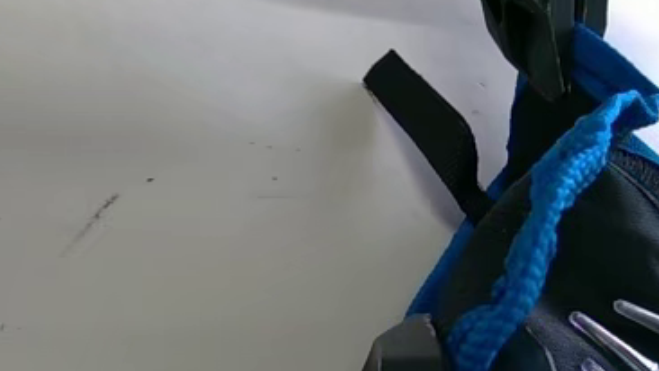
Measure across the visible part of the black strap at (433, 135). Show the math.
Real span ~ 1.5 cm
Edges: (418, 148), (459, 116)
Apparent span = sqrt((459 - 418)**2 + (148 - 116)**2) = 52 px
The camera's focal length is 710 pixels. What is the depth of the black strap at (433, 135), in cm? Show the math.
Depth = focal length * real span / apparent span = 710 * 1.5 / 52 = 20.5 cm
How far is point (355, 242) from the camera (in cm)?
16.9
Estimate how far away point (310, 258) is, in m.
0.162
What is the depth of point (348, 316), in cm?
15.6
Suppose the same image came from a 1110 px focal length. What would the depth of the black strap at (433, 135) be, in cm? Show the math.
Depth = focal length * real span / apparent span = 1110 * 1.5 / 52 = 32.0 cm
